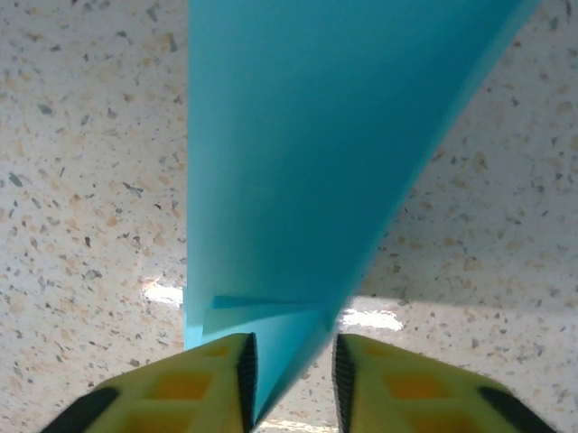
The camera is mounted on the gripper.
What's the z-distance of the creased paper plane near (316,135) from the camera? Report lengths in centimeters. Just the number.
9.5
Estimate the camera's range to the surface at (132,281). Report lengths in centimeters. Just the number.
11.9
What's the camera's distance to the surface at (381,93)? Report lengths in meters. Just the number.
0.090
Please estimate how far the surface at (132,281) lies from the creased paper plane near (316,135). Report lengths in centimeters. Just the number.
7.8
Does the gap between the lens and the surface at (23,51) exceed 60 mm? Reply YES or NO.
YES.
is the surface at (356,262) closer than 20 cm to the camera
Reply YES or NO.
YES.
